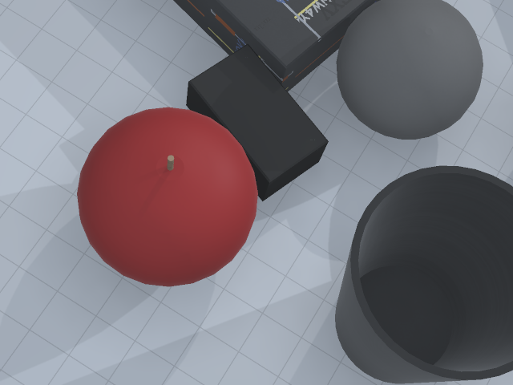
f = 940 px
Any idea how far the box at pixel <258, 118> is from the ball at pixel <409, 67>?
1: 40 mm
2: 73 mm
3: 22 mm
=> 2
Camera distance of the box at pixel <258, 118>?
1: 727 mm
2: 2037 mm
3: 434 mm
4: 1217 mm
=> 3
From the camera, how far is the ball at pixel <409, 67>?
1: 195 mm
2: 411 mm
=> 2
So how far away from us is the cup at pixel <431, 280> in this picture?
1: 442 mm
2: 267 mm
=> 1
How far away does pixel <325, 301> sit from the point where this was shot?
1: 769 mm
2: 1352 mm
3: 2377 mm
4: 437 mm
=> 4
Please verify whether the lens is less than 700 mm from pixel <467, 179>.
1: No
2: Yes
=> 2
